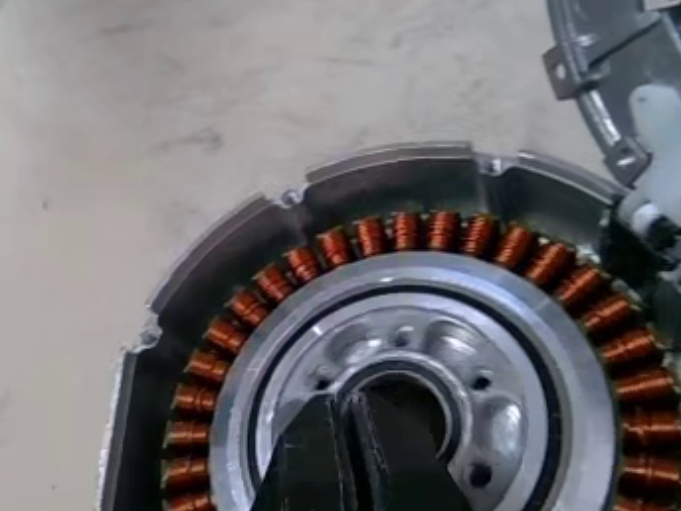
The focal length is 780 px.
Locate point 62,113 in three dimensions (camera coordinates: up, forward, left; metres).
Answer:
(0.039, 0.211, 0.076)

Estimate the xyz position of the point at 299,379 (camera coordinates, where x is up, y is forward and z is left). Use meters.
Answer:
(-0.019, 0.118, 0.006)

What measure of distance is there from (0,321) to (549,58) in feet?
0.433

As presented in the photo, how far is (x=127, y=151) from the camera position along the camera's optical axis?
19.6cm

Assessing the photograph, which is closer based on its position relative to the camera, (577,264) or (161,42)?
(577,264)

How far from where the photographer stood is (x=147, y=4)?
8.84 inches

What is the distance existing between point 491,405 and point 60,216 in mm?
125

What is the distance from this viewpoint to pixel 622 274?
119mm

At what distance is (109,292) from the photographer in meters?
0.174

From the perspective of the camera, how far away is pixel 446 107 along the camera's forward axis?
0.174 metres

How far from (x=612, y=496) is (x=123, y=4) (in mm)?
191

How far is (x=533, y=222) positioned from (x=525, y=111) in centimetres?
4.4

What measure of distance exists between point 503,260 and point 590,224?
0.046 ft

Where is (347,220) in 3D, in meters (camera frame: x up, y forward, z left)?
(0.006, 0.138, -0.001)

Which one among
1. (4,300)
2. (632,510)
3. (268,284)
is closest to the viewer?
(632,510)

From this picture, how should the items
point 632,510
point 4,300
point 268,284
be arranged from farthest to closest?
1. point 4,300
2. point 268,284
3. point 632,510

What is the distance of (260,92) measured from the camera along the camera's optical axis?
7.61 inches

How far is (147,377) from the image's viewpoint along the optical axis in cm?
12.3

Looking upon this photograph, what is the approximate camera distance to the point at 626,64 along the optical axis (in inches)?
4.40

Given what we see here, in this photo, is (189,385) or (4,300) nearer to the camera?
(189,385)

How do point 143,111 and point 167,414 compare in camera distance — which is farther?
point 143,111

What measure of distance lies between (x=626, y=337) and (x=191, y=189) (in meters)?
0.107

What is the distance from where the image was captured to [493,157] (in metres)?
0.126
